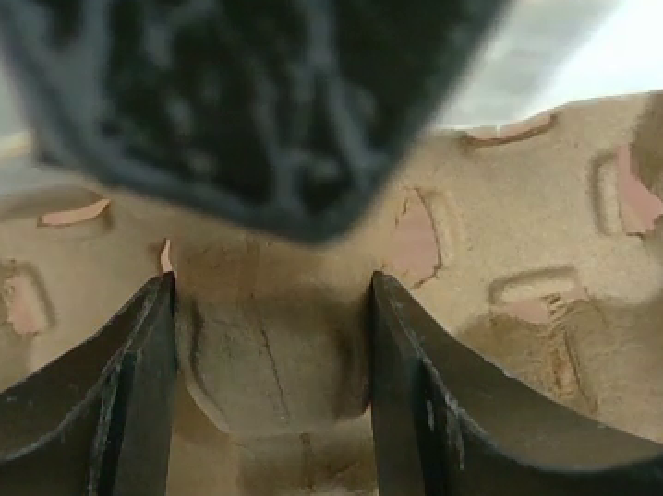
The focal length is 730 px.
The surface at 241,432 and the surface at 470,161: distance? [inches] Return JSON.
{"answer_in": 2.8}

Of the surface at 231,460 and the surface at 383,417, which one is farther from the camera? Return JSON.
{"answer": "surface at 231,460"}

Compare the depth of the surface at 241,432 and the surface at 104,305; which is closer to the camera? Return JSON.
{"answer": "surface at 241,432"}

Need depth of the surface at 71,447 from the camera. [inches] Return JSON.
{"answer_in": 2.6}

